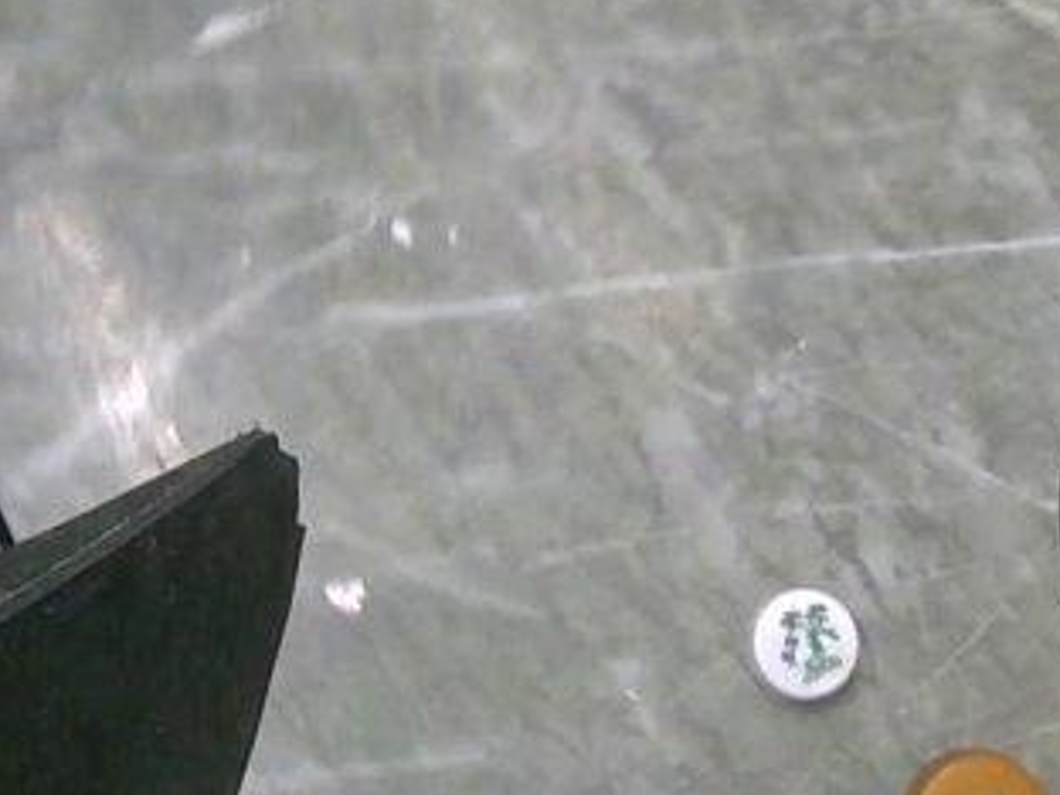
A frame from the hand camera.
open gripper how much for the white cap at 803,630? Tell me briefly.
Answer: From the image, the width of the white cap at 803,630 is estimated at 29 millimetres.
